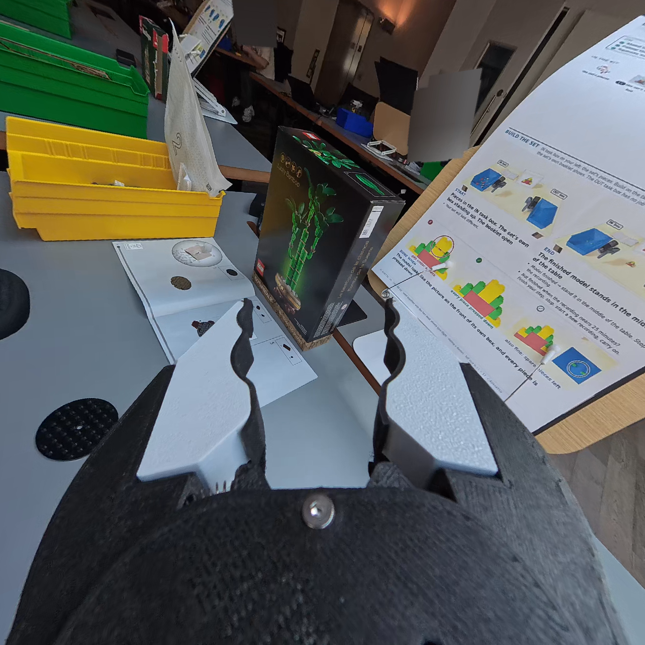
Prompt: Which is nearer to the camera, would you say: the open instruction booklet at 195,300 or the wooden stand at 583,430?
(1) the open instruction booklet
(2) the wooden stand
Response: 2

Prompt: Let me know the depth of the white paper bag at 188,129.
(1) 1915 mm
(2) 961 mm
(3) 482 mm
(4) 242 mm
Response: 3

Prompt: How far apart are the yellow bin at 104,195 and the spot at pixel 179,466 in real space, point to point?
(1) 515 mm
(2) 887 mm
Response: 1

